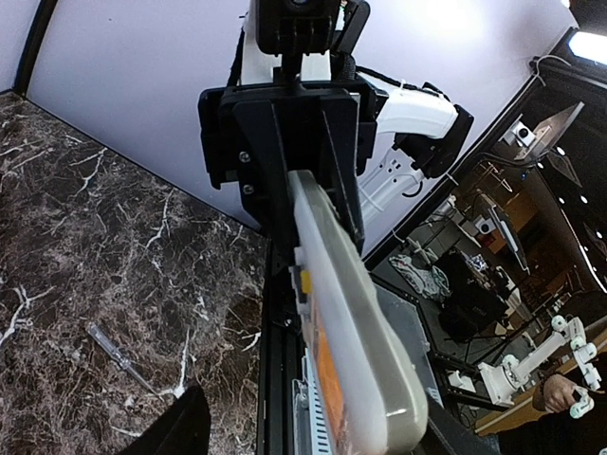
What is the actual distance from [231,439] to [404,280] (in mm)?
3344

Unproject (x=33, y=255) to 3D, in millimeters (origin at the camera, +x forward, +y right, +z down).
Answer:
(334, -347, 35)

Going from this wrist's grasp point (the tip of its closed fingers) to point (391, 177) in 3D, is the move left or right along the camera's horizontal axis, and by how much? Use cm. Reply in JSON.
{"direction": "right", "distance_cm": 14.6}

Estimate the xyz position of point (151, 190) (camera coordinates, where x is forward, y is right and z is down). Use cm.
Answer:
(59.5, -28.4, -7.6)

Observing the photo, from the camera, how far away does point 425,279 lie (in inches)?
133.62

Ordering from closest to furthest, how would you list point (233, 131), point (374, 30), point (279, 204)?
point (279, 204) < point (233, 131) < point (374, 30)

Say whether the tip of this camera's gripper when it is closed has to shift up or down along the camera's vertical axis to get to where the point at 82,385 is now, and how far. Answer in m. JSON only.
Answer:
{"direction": "down", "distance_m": 0.117}

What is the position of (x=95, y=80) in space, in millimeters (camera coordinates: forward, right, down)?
(572, -441, -327)

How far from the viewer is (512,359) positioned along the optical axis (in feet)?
2.670

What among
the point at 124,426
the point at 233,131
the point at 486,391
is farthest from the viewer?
the point at 486,391

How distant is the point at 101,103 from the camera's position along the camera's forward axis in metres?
0.603

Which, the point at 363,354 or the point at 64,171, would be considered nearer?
the point at 363,354

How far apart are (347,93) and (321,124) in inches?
1.06

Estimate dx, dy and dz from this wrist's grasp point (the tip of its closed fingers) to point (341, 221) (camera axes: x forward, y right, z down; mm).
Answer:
(42, 17, -57)

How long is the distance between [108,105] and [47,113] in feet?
0.557

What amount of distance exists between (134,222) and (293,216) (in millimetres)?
466

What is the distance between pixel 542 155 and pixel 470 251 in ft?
11.635

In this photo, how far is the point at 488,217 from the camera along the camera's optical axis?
0.815 metres

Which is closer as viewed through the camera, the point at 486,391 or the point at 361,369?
the point at 361,369

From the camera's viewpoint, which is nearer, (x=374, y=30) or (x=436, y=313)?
(x=374, y=30)

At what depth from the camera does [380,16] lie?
0.535m

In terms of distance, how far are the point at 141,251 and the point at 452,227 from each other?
162.30 inches

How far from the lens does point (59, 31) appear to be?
49.9cm

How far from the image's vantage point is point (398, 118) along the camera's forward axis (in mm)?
340

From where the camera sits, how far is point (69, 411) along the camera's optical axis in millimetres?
244

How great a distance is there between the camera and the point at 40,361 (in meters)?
0.257

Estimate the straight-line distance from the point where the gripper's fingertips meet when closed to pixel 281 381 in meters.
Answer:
0.406
